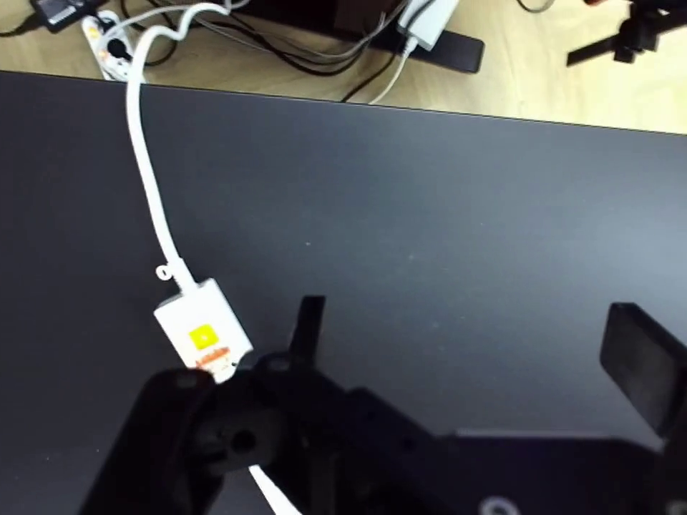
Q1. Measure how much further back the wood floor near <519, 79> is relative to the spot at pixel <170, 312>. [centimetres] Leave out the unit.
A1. 78.9

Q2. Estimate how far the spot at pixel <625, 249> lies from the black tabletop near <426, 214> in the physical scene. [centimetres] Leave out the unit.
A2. 20.9

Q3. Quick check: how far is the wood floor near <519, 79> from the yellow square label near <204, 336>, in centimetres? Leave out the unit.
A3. 107.6

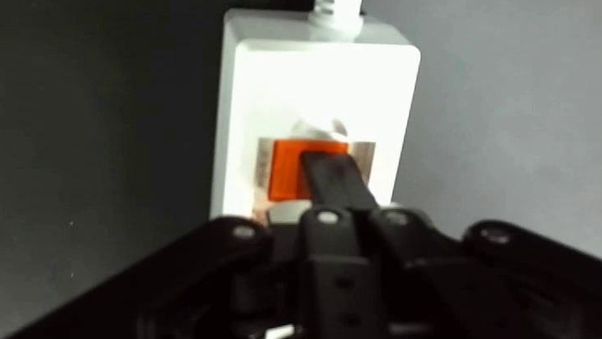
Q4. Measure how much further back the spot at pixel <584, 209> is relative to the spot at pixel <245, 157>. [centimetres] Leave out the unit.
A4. 7.8

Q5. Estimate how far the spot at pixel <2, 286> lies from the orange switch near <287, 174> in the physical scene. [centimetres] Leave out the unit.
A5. 11.9

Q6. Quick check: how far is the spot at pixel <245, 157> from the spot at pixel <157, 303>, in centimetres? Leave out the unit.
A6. 7.6

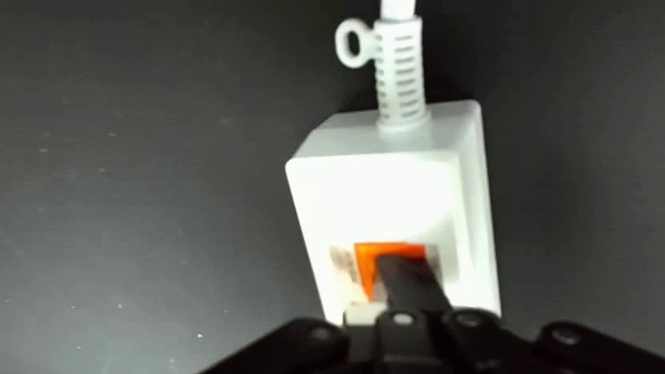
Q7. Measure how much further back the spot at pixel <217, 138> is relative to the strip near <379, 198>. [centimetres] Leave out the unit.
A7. 5.9

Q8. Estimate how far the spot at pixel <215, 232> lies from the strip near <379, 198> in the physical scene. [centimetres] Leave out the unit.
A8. 10.3

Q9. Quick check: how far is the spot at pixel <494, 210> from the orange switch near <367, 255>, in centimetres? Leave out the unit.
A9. 5.0

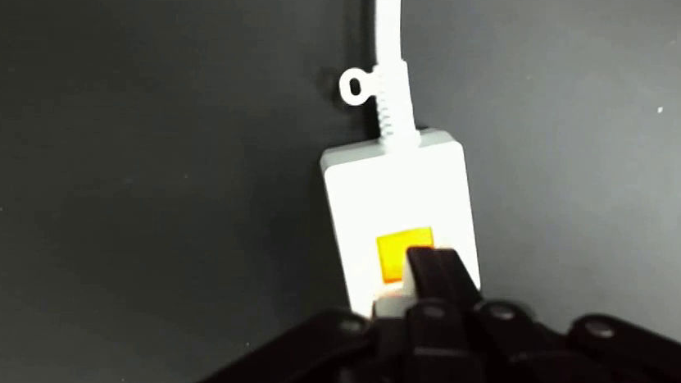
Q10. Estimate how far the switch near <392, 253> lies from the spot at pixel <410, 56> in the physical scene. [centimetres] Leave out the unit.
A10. 7.9

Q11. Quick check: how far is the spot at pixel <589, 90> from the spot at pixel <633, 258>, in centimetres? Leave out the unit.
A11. 7.8

